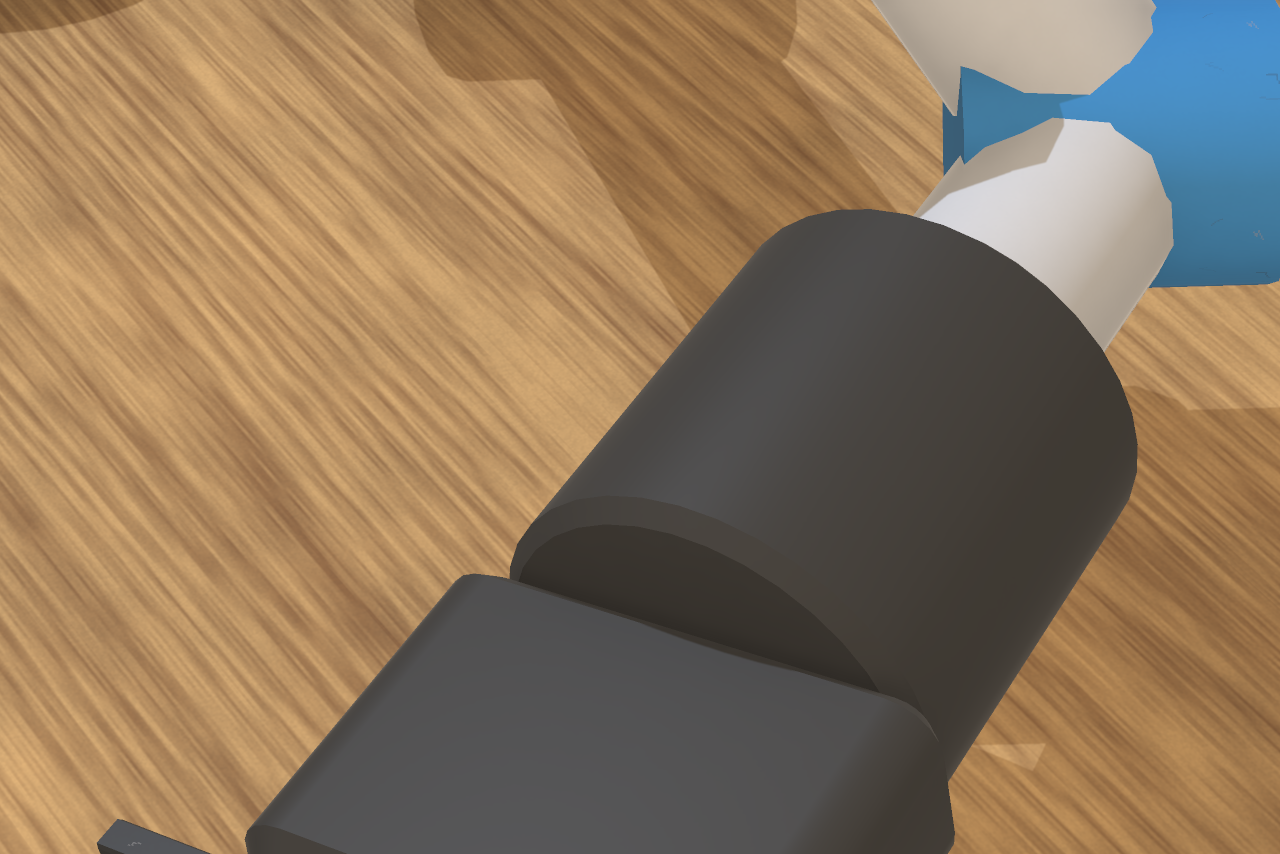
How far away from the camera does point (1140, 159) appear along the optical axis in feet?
1.686

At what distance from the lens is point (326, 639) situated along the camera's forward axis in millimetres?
568

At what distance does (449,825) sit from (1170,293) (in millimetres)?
251

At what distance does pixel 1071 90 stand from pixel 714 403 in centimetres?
10.9

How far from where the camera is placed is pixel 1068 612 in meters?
0.564

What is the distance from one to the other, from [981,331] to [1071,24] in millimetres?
80

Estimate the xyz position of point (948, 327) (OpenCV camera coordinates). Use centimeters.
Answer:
(4.7, -1.5, 45.7)

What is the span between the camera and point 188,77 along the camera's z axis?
663mm

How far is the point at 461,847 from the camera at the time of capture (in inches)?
16.34

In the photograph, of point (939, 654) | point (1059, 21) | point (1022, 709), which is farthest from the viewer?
point (1022, 709)

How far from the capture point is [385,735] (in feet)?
1.424

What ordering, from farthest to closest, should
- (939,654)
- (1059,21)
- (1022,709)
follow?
(1022,709)
(1059,21)
(939,654)

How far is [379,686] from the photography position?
44.3cm

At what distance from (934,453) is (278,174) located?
24.2 centimetres

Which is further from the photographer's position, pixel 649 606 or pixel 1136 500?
pixel 1136 500

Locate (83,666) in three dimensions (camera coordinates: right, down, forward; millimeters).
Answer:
(-106, 46, 566)

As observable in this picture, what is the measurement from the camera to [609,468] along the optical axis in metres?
0.445

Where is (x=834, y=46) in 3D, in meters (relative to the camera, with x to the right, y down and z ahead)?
(0.043, -0.084, 0.661)

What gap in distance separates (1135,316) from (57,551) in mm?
222

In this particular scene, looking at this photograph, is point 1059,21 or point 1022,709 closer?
point 1059,21

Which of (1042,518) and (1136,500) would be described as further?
(1136,500)

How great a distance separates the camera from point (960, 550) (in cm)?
44.0

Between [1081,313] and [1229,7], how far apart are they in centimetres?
7.1
